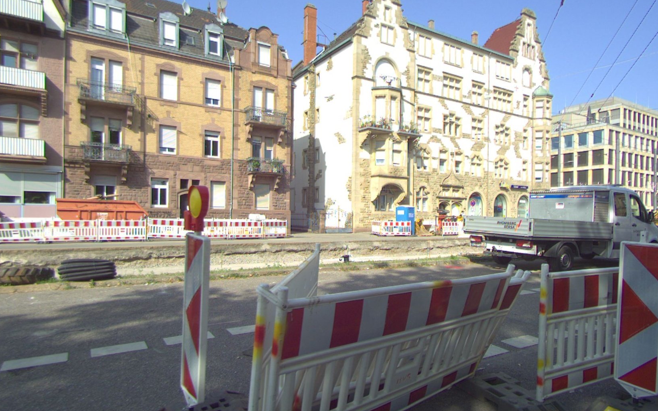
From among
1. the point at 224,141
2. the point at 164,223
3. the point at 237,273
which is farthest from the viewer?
the point at 224,141

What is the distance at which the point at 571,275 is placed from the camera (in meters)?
3.24

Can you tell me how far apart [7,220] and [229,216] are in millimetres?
11538

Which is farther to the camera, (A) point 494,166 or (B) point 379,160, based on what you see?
(A) point 494,166

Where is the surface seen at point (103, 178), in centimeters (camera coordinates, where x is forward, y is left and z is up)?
(2383, 1382, 158)

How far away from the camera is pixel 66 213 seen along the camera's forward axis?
747 inches

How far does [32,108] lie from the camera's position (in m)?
22.0

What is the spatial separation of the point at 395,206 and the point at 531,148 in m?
26.3

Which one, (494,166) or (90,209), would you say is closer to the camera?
(90,209)

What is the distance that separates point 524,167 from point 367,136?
23.3 m

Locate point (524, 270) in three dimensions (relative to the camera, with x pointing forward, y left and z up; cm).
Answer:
(992, -485, -155)

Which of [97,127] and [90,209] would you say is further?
[97,127]

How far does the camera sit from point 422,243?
21481 millimetres

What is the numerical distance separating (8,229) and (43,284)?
17.2 meters

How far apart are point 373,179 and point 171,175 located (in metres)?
16.2

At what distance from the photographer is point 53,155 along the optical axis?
22.3 metres

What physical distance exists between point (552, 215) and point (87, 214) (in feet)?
66.0

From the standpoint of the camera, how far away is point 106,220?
19163mm

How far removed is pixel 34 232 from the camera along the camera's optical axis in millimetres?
19956

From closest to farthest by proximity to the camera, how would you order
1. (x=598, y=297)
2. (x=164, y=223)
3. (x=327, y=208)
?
(x=598, y=297)
(x=164, y=223)
(x=327, y=208)

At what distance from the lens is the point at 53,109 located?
22400mm

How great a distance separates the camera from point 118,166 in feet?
77.6

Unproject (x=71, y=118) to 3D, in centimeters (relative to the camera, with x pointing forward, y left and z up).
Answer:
(2273, 1504, 489)
